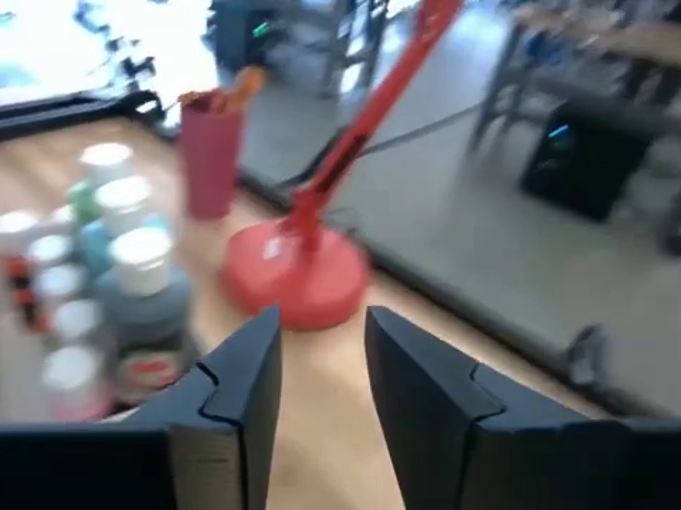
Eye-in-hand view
hmm, the white cap at (x=139, y=248)... left of my hand or right? Tell me briefly.
=> My answer: left.
How far would the fingers have to move in a straight line to touch the pink cup? Tell me briefly.
=> Distance is 40.1 centimeters.
Estimate how far the bottle at (x=142, y=291) sits to the left or right of the gripper tips. Tell me briefly.
=> 8.4 centimeters to the left.
